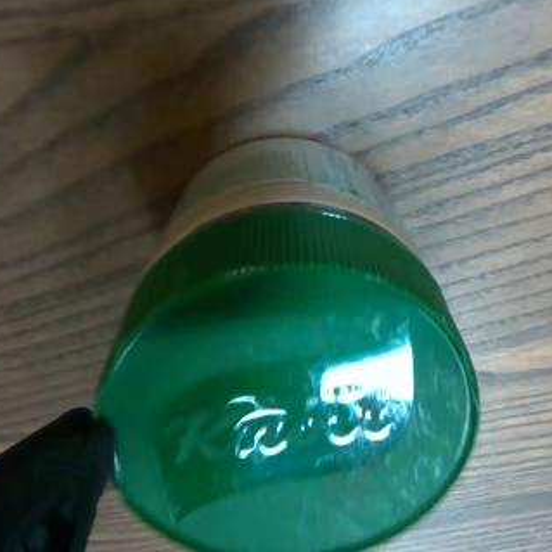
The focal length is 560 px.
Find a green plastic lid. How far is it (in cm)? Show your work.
Position in the image: (288, 398)
Edges: (104, 378), (474, 378)
Span in the image = 474 - 104 = 370 px
Actual span ≈ 6.0 cm
Distance = focal length × actual span / span in the image = 560 × 6.0 / 370 = 9.1 cm
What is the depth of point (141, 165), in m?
0.160
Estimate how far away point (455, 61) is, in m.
0.156
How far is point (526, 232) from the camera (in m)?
0.179
